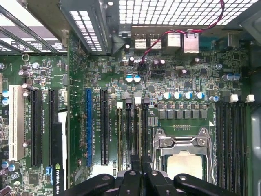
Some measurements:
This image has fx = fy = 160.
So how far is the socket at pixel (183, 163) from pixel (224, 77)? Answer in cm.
about 11.8 centimeters

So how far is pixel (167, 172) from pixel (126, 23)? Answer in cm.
about 17.4 centimeters

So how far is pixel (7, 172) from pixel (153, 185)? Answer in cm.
about 18.9 centimeters

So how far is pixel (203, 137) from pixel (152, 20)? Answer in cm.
about 14.8 centimeters

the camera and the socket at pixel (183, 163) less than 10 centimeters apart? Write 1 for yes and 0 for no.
0

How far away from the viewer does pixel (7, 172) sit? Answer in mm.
about 186 millimeters

